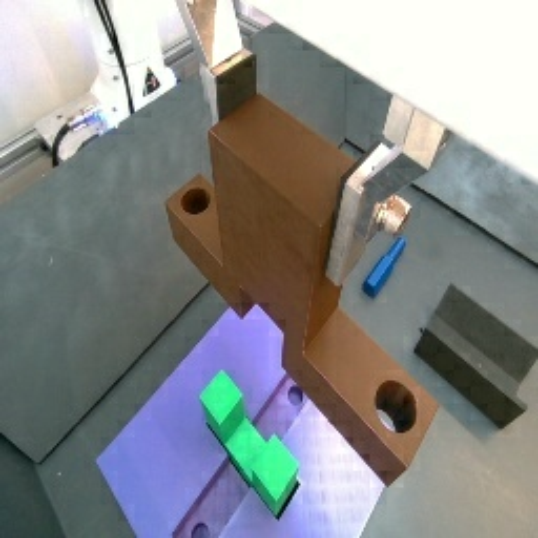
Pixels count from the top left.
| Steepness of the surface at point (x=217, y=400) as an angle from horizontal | 1 degree |
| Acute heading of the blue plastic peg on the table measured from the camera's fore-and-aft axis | 43 degrees |
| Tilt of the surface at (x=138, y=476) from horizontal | 2 degrees |
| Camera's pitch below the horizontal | 52 degrees |
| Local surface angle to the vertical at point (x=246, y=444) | 89 degrees |
